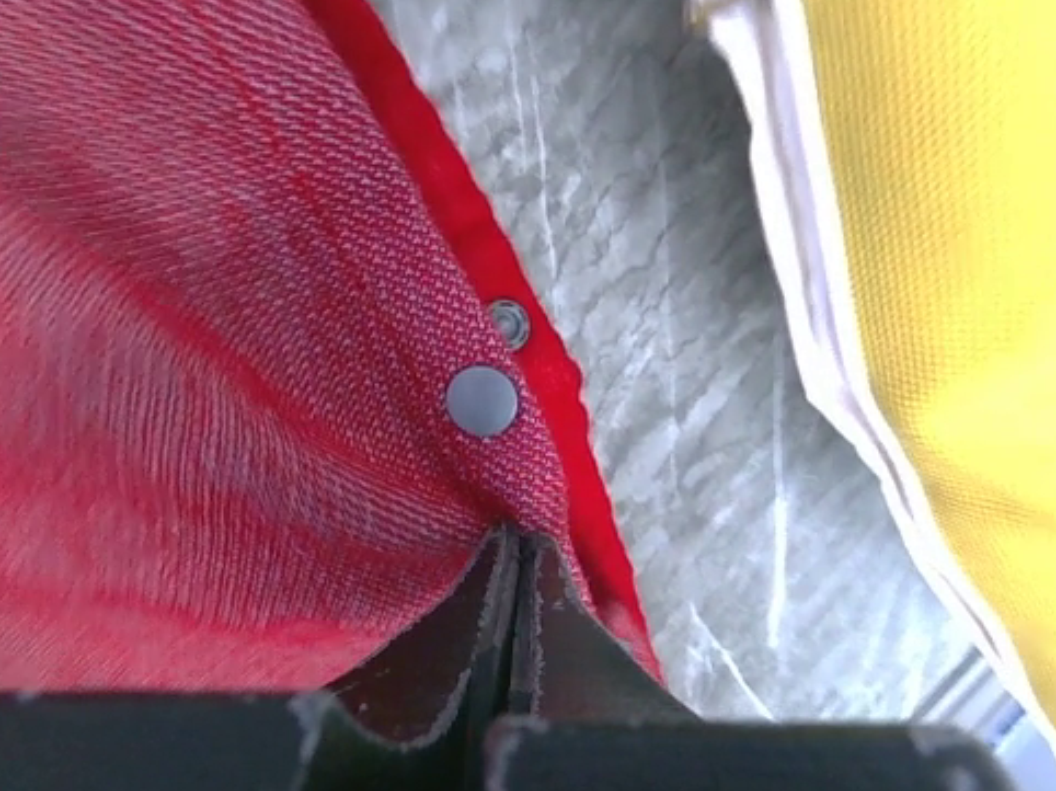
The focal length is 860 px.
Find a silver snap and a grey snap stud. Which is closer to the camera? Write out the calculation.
Silver snap: at (515, 323), depth ≈ 17.2 cm
Grey snap stud: at (483, 399), depth ≈ 15.0 cm
Compare the depths: 15.0 < 17.2
Closer to the camera: grey snap stud
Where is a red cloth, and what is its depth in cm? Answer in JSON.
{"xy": [185, 253], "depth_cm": 14.9}
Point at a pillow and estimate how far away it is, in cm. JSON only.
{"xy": [1008, 136], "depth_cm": 11.2}
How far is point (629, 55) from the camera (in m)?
0.201
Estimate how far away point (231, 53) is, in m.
0.140
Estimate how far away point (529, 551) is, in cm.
13.4
